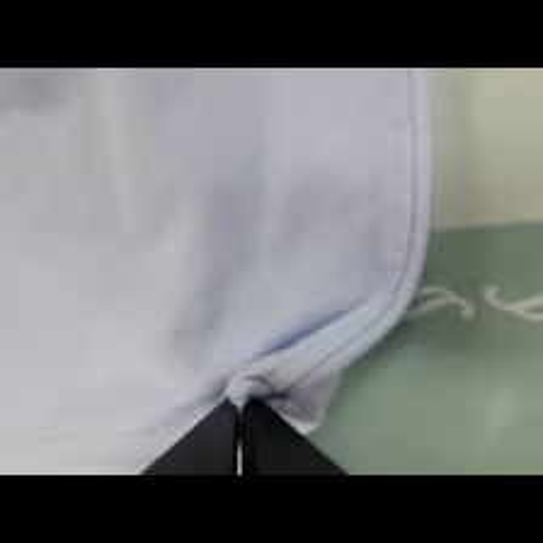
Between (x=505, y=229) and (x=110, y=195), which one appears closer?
(x=505, y=229)

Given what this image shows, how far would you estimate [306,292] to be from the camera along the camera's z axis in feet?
0.534

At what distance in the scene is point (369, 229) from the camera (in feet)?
0.491

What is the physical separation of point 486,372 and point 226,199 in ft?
0.285

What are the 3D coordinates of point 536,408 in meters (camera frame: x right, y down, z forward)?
(0.080, 0.028, 0.148)

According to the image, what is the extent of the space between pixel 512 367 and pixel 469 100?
69 mm

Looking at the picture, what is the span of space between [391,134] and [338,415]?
87mm

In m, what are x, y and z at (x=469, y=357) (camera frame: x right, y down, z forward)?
(0.063, 0.015, 0.151)

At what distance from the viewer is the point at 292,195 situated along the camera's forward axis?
155 millimetres

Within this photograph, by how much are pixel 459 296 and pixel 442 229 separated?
19 mm

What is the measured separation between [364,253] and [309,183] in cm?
2.5

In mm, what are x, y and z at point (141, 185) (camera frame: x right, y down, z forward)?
(-29, -37, 174)

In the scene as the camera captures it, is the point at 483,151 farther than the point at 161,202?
No

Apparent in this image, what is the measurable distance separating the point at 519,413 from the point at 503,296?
0.034 metres

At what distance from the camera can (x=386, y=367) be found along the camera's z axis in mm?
163

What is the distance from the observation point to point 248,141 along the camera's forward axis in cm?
15.6

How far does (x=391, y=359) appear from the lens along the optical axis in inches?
6.34

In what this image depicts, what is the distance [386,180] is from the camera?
0.143 m

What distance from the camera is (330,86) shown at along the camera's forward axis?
142 millimetres

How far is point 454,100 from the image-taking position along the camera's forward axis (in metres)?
0.129
